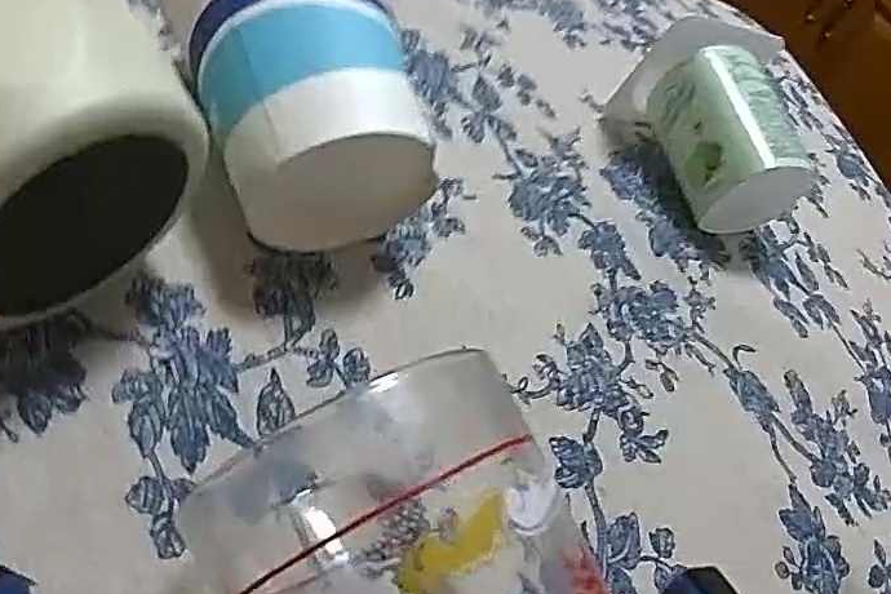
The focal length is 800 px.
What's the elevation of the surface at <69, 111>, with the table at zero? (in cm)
6.5
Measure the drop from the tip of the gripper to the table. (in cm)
3.7
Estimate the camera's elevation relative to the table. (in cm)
16.0
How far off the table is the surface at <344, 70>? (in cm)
5.3
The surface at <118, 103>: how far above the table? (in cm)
6.4
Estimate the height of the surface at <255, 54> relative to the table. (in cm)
4.7
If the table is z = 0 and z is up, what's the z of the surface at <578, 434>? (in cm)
0.0
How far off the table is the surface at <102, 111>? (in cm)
6.4
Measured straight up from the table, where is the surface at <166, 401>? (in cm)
0.0
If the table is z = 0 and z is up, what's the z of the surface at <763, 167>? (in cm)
4.1
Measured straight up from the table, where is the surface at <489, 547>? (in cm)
6.1
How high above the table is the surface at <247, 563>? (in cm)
4.7
